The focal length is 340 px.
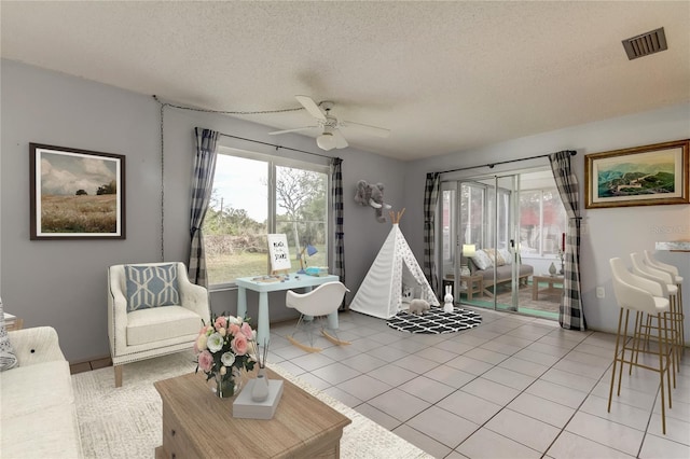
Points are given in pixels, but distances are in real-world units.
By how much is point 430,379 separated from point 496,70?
8.62 ft

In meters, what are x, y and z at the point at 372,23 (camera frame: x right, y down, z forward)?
(0.18, -1.34, 2.22)

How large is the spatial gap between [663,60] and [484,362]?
289cm

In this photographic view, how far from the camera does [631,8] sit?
2.04 metres

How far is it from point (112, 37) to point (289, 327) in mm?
3364

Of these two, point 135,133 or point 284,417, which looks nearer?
point 284,417

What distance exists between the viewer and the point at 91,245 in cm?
312

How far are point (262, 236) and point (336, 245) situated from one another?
3.80ft

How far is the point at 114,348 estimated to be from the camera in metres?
2.57

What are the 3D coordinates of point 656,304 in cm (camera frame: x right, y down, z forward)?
(186, 45, 204)

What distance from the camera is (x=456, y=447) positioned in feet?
6.34

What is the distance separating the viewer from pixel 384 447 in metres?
1.93

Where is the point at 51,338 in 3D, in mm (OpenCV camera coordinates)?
(-1805, 672, 2096)

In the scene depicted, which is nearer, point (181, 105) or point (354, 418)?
point (354, 418)

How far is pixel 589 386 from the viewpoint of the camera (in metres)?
2.68

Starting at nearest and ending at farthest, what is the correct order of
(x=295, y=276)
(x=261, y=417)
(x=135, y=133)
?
(x=261, y=417) < (x=135, y=133) < (x=295, y=276)

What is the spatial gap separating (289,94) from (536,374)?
11.2 ft

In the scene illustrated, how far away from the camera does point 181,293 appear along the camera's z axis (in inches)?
129

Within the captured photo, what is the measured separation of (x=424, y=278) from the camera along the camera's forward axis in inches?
199

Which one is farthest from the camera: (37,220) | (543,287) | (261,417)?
(543,287)

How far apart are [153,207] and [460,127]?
3720mm

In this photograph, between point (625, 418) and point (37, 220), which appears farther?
point (37, 220)

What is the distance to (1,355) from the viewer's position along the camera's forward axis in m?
1.84
